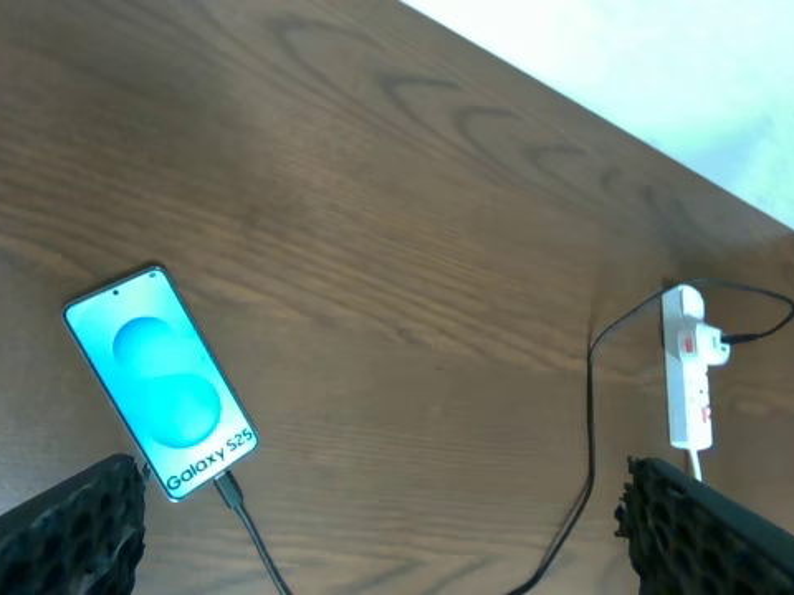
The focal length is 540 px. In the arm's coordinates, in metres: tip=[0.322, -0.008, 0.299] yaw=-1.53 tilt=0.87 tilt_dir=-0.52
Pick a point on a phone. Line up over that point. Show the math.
Phone: at (138, 336)
Going straight down, the gripper lands at: (126, 447)
Error right in the image ≈ -0.003 m
Error up in the image ≈ 0.071 m
Image right, in the arm's axes = (cos(yaw), sin(yaw)) = (cos(-1.53), sin(-1.53)) = (0.041, -0.999)
Image up, in the arm's axes = (-sin(yaw), cos(yaw)) = (0.999, 0.041)
Move = error right · image right + error up · image up = -0.003 · (0.041, -0.999) + 0.071 · (0.999, 0.041) = (0.071, 0.006) m
Goal = tip + move = (0.322, -0.008) + (0.071, 0.006) = (0.393, -0.002) m
Length of the move = √(0.071² + 0.006²) = 0.071 m
Lined up before the move (within 0.02 m)? 0.071 ≥ 0.02, so no
